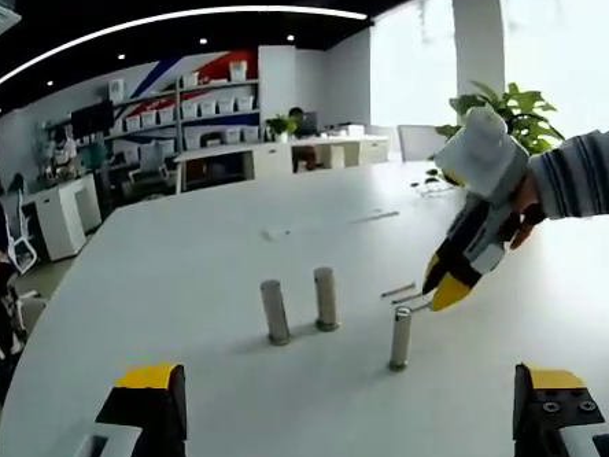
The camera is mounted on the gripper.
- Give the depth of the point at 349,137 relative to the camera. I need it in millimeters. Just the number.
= 3347
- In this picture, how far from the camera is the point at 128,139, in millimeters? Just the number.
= 4278
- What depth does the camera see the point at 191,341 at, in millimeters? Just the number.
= 283
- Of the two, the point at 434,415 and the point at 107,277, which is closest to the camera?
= point at 434,415
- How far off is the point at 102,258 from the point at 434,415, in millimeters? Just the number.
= 629
